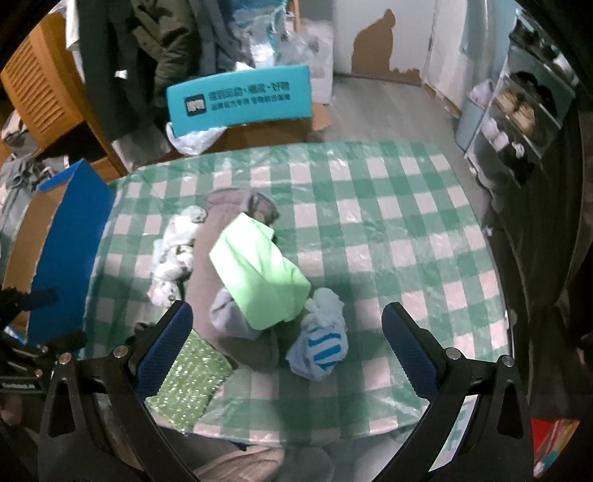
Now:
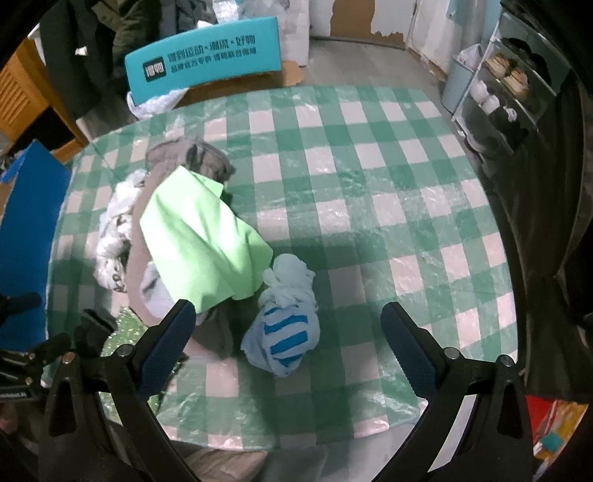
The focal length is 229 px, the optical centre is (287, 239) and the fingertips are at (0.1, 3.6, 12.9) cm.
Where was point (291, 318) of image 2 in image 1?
[329, 335]
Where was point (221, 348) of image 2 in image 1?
[269, 359]
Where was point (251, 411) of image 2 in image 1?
[288, 411]
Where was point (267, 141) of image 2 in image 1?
[305, 191]
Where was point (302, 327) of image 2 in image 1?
[337, 341]
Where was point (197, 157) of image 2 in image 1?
[253, 205]
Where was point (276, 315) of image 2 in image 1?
[318, 332]
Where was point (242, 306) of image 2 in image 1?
[286, 327]
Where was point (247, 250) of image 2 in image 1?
[292, 283]
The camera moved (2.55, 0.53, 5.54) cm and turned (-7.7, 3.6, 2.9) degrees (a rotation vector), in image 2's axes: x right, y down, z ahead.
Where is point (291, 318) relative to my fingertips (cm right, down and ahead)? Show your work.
Match in image 1: (329, 335)
Lens distortion: too large to triangulate
Depth by eye ≈ 14.2 cm
Right of the camera ≈ 0.3 cm
Down from the camera ≈ 5.1 cm
Offset = (right, down, depth) - fingertips = (0.3, 5.1, 14.2) - (0.1, 3.6, 12.9) = (0.2, 1.5, 1.3) cm
If I closed now, would that point be between the fingertips? maybe
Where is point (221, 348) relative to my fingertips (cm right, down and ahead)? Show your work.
Match in image 1: (269, 359)
Lens distortion: too large to triangulate
Depth by eye ≈ 16.0 cm
Right of the camera ≈ -5.1 cm
Down from the camera ≈ 8.5 cm
Offset = (right, down, depth) - fingertips = (-5.1, 8.5, 16.0) - (0.1, 3.6, 12.9) = (-5.2, 4.9, 3.1) cm
If I closed now, would that point be between the fingertips? no
